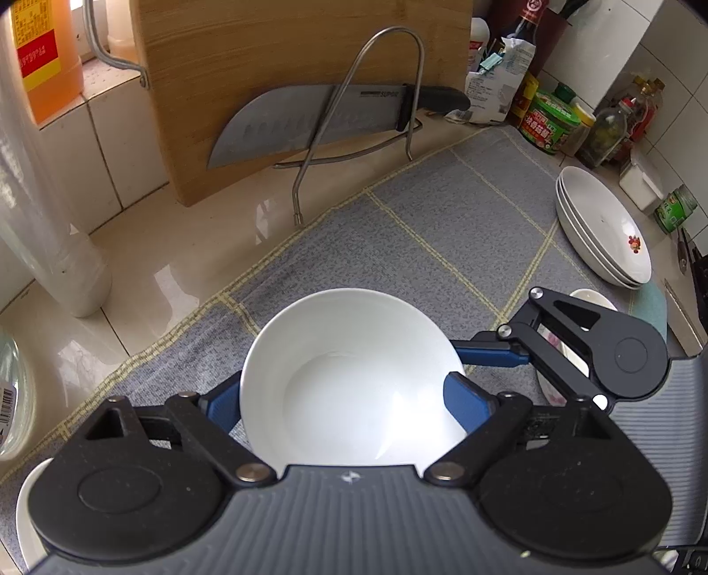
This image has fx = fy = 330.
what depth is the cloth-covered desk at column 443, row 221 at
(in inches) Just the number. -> 11.2
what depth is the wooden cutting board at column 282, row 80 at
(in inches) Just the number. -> 6.4
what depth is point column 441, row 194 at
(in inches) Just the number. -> 12.0
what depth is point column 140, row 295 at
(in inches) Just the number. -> 7.5
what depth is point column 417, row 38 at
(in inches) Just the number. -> 6.9
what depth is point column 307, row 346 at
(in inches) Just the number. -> 6.2
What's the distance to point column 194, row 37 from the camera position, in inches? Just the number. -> 4.3
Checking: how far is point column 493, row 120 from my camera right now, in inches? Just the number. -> 15.7
